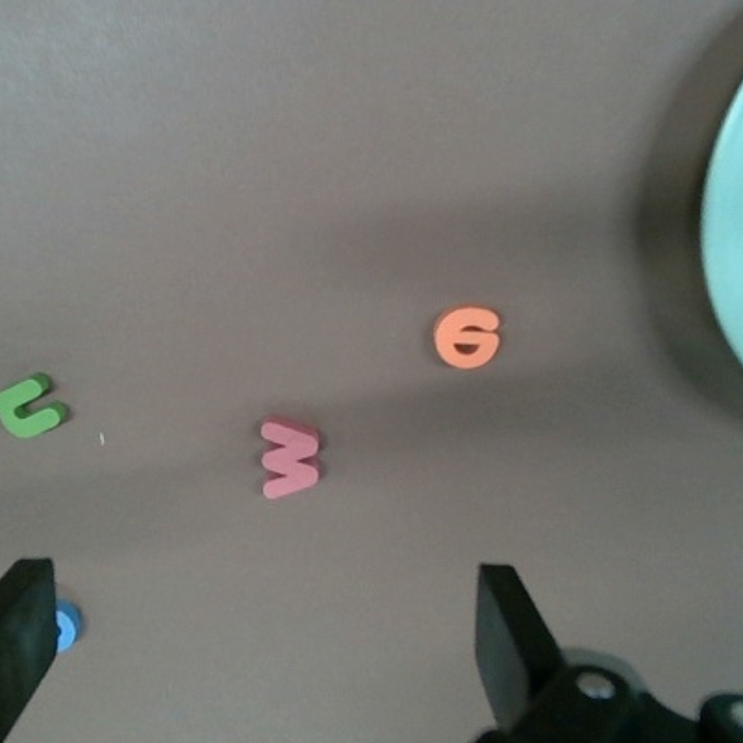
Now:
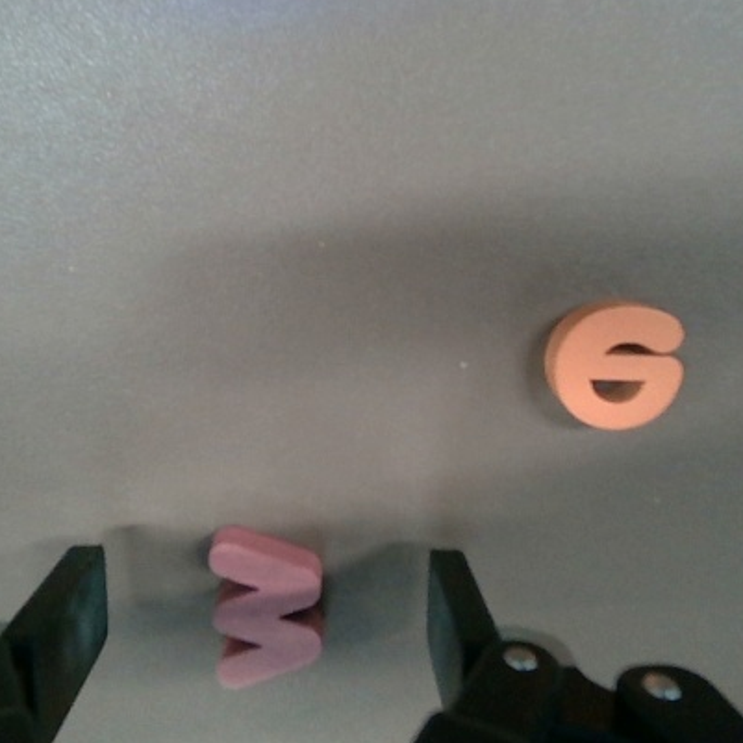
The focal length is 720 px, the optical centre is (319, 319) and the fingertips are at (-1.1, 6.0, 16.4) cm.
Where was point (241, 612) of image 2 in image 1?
[276, 458]
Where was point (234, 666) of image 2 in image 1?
[272, 486]
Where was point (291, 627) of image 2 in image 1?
[302, 466]
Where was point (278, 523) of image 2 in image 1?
[296, 412]
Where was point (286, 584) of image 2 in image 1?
[300, 444]
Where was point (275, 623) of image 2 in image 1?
[294, 464]
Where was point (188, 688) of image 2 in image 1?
[247, 499]
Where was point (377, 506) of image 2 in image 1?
[348, 405]
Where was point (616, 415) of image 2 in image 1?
[466, 362]
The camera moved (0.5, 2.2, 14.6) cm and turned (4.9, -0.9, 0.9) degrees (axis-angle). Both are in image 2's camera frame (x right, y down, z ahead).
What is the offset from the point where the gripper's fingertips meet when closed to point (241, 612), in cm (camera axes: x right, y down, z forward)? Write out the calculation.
In image 1: (276, 458)
Lens distortion: small
Corrected for the turn = (276, 458) rotated by (-4.9, 0.9, -0.9) degrees = (289, 524)
Shift in y = 524 - 612 = -88 px
Pixels from centre = 524 - 319 = 205 px
Depth = (focal length × move down - pixels from centre × move ahead) / shift = (720 × 2.2 - 205 × 14.6) / (-88) = (1584 - 2993) / (-88) = -1409 / (-88) = 16.0 cm
Right of the camera = (x - centre x) × depth / focal length = (241 - 319) × 16.0 / 720 = -1.7 cm
Down from the camera = (y - centre y) × depth / focal length = (612 - 319) × 16.0 / 720 = 6.5 cm
From the fingertips = (right, down, depth) - fingertips = (-1.7, 6.5, 16.0) - (-1.1, 6.0, 16.4) = (-0.6, 0.5, -0.4) cm
Is that point where the fingertips would close? yes
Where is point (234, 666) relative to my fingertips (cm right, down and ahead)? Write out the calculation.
In image 1: (272, 486)
Lens distortion: small
Corrected for the turn = (272, 486) rotated by (-4.9, 0.9, -0.9) degrees = (286, 553)
Shift in y = 553 - 666 = -113 px
Pixels from centre = 553 - 319 = 234 px
Depth = (focal length × move down - pixels from centre × move ahead) / shift = (720 × 2.2 - 234 × 14.6) / (-113) = (1584 - 3416.4) / (-113) = -1832.4 / (-113) = 16.2 cm
Right of the camera = (x - centre x) × depth / focal length = (234 - 319) × 16.2 / 720 = -1.9 cm
Down from the camera = (y - centre y) × depth / focal length = (666 - 319) × 16.2 / 720 = 7.8 cm
From the fingertips = (right, down, depth) - fingertips = (-1.9, 7.8, 16.2) - (-1.1, 6.0, 16.4) = (-0.8, 1.8, -0.2) cm
Is that point where the fingertips would close? no
